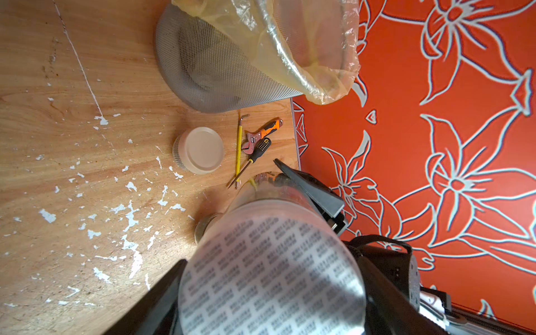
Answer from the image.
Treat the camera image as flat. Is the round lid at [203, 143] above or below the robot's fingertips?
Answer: The round lid at [203, 143] appears above the robot's fingertips in the camera image.
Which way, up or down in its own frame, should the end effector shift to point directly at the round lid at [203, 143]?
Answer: In the tool frame, pointing straight at the round lid at [203, 143] requires the gripper to move down.
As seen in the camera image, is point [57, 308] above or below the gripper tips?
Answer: In the camera image, point [57, 308] is below the gripper tips.
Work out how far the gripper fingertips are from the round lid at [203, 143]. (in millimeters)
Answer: The distance from the fingertips to the round lid at [203, 143] is 289 millimeters.
